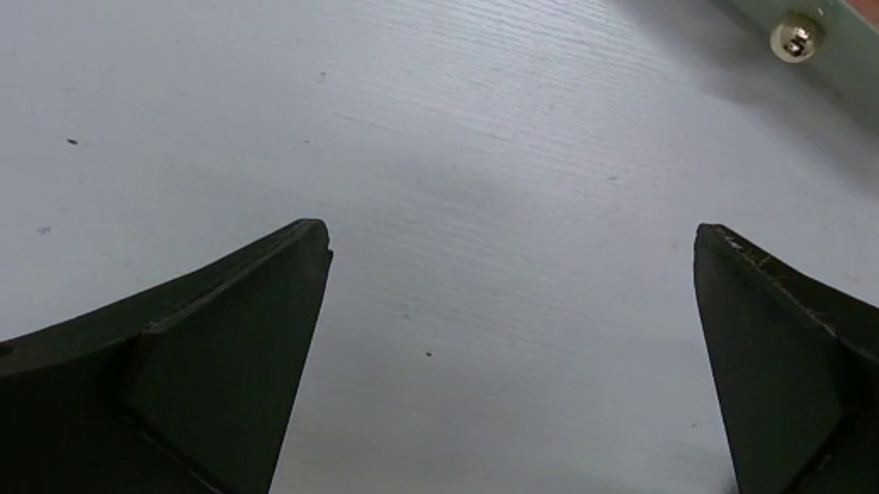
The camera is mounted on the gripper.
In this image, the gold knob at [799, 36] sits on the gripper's right.
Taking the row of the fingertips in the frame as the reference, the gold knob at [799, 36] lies above it.
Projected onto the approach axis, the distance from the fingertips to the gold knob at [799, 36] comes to 15 cm.
